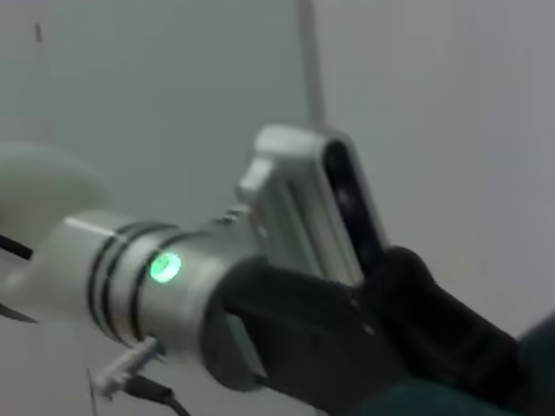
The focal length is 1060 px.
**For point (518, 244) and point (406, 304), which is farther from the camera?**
point (518, 244)

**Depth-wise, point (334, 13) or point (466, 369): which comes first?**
point (466, 369)

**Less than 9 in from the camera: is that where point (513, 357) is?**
no

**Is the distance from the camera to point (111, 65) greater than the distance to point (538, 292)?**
yes

